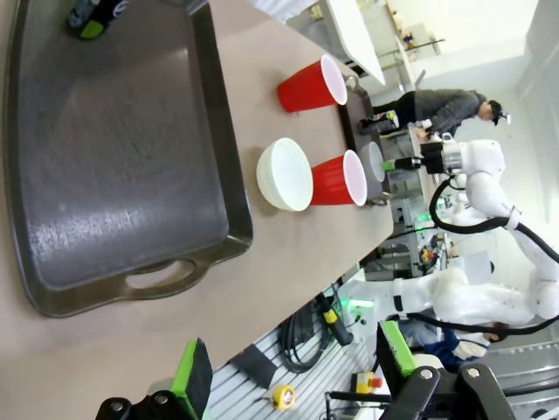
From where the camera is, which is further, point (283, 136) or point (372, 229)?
point (372, 229)

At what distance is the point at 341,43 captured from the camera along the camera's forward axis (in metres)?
1.125

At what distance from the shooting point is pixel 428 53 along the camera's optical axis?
11.085 ft

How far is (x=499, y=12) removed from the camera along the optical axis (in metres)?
2.637

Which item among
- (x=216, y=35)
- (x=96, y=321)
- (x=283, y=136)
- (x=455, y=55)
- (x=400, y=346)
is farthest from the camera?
(x=455, y=55)

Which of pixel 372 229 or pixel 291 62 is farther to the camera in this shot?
pixel 372 229

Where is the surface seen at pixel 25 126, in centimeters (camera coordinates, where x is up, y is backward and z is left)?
(8.1, -21.5, 22.2)

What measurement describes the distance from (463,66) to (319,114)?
3868 mm

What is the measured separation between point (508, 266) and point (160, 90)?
4489 millimetres

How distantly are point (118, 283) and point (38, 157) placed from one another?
0.467 ft

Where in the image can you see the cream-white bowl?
(286, 174)

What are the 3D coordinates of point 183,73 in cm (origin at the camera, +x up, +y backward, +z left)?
(19.6, -39.1, 12.1)

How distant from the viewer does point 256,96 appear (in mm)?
504

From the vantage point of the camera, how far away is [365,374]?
101.9cm

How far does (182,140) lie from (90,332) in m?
0.249

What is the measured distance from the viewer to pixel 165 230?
34.7cm

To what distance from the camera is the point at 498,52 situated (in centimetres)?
293.8

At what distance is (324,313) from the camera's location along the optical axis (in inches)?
33.60
